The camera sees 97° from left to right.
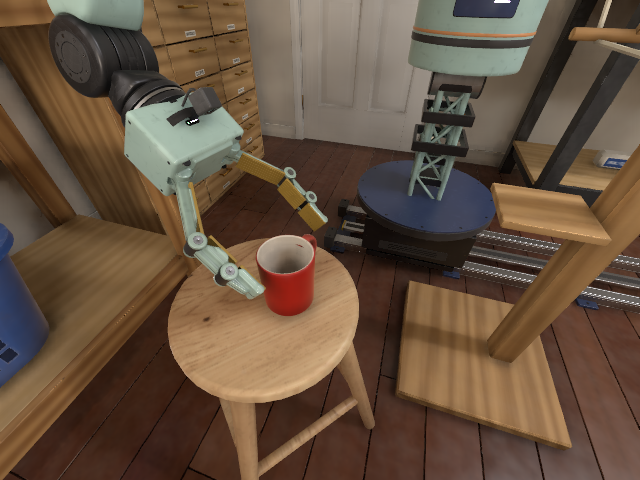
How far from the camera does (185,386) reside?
30.29 inches

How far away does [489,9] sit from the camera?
0.597 metres

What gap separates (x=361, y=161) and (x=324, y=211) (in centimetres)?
59.8

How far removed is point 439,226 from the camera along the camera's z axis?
888 mm

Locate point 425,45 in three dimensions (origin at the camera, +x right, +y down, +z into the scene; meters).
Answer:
(0.262, -0.484, 0.703)

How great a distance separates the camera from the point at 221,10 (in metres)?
1.197

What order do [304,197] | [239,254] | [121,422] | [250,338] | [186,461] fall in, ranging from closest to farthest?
[250,338]
[304,197]
[239,254]
[186,461]
[121,422]

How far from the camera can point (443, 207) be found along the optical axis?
0.967 metres

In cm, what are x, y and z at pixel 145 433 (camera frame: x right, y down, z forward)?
(-42.4, 47.1, 68.7)

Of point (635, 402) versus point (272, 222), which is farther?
point (272, 222)

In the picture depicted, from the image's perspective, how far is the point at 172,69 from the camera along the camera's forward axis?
1.025 m

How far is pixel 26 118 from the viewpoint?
940 mm

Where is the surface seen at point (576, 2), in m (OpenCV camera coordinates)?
(1.102, -1.020, 1.214)

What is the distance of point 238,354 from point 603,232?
0.610 metres

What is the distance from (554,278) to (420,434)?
18.70 inches

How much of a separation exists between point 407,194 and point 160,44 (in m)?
0.992

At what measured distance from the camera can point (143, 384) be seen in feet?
2.533

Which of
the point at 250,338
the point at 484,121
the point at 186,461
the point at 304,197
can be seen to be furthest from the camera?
the point at 484,121

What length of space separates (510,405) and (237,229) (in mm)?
1121

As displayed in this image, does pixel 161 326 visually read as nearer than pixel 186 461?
No

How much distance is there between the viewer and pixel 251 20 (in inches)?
65.60

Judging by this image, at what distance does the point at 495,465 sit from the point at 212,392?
69.5 cm

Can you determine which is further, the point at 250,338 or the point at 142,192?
the point at 142,192
